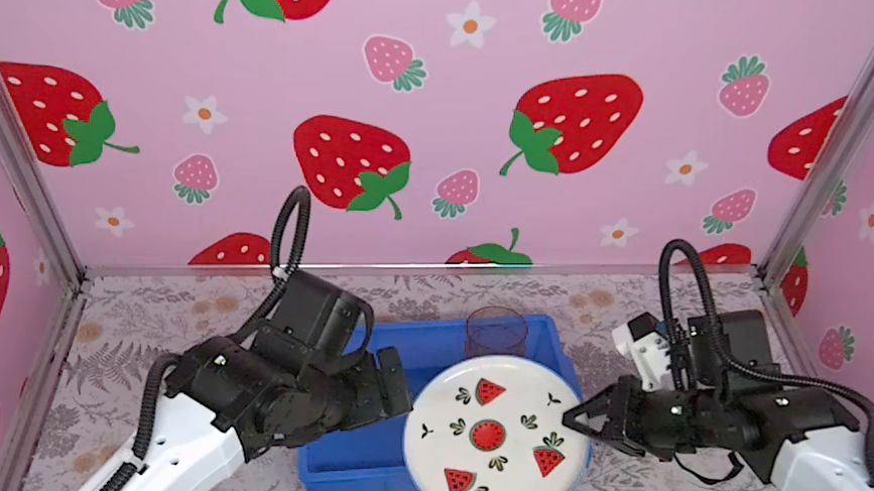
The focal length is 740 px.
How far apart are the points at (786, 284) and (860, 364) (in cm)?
23.4
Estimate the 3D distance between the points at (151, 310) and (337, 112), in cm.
43.9
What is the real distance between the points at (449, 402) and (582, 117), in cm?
49.6
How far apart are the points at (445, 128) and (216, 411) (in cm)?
71.0
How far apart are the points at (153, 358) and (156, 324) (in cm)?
6.8
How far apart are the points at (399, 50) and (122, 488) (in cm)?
73.6
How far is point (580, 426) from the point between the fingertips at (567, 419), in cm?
2.9
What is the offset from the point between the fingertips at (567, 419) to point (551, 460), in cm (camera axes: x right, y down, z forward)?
-2.2, 4.2, -2.1
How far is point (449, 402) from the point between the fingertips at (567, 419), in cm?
13.6
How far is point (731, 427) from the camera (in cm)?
61.3
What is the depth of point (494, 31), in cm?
96.6
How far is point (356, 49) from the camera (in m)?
0.99
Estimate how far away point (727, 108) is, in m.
1.05
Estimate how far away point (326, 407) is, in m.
0.63
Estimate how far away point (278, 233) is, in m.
0.67
